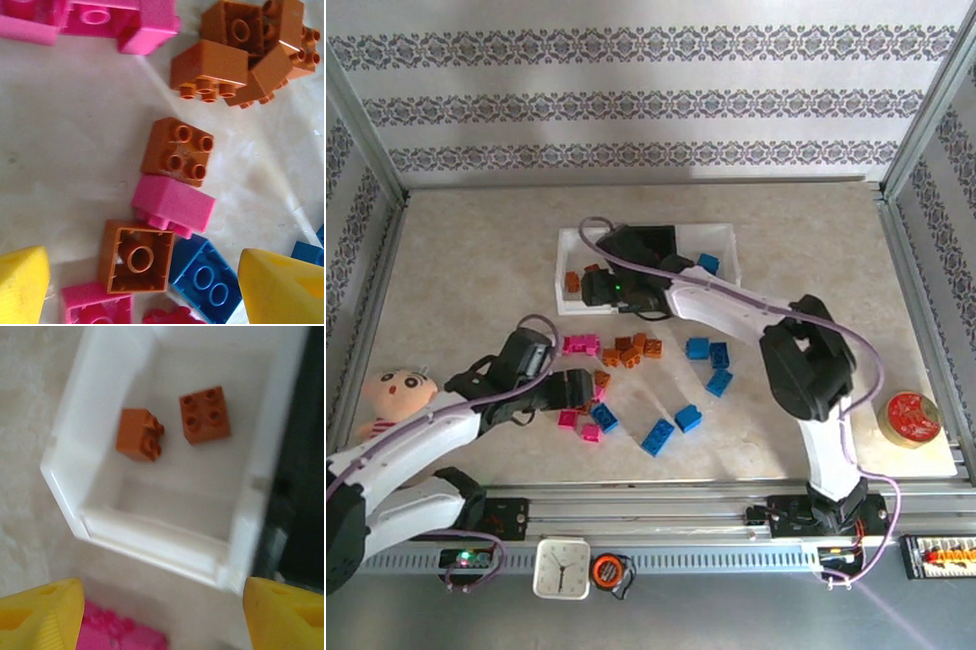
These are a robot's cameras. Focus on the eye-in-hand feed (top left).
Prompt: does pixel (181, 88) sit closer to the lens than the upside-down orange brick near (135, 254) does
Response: No.

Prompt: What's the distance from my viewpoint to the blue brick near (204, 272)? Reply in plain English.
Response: Looks like 153 millimeters.

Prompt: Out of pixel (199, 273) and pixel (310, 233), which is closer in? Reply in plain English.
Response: Pixel (199, 273) is nearer the lens.

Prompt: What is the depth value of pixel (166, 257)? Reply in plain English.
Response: 136 millimeters or so.

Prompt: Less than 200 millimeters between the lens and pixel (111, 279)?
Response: Yes.

